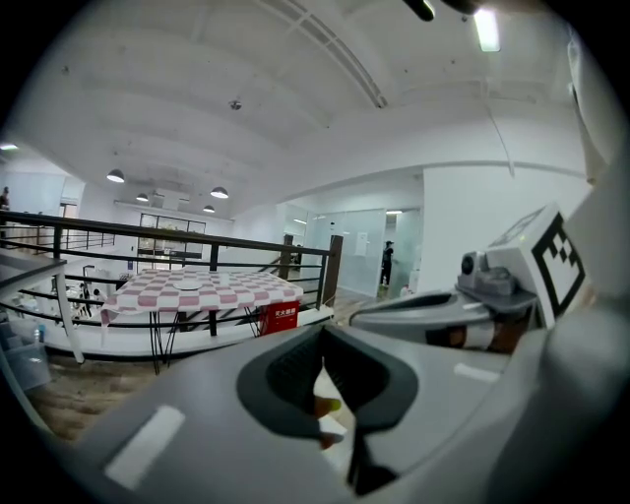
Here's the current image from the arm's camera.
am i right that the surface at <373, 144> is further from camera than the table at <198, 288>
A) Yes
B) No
A
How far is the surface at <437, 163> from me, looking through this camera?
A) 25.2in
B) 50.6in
B
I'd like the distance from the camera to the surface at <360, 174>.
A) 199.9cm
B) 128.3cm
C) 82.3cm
A
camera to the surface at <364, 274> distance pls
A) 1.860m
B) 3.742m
B
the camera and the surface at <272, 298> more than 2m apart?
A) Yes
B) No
B
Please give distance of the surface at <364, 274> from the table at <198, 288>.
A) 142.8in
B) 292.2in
A
